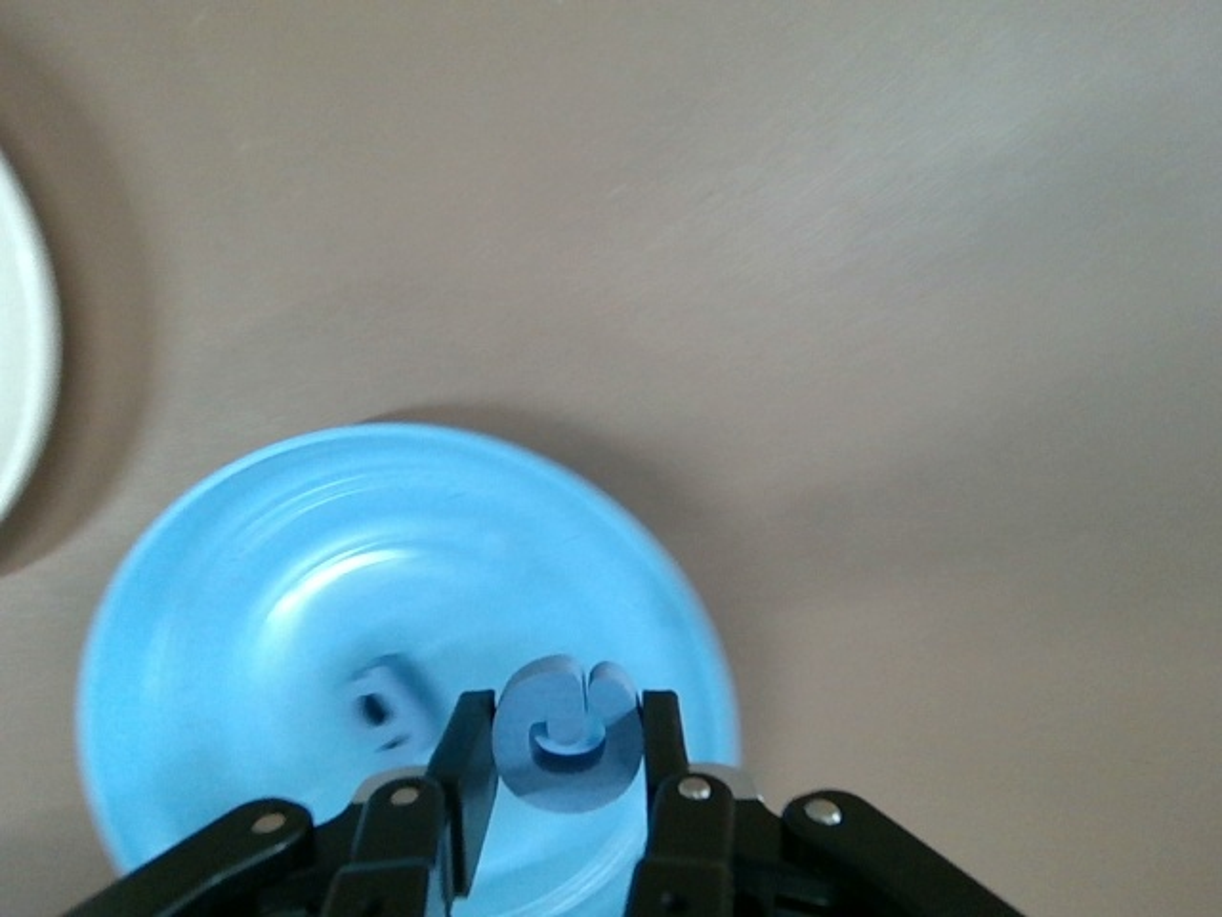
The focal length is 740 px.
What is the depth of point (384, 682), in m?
0.23
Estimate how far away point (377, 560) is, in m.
0.24
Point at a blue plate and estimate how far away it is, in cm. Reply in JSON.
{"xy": [430, 558], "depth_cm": 23.5}
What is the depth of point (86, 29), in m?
0.22
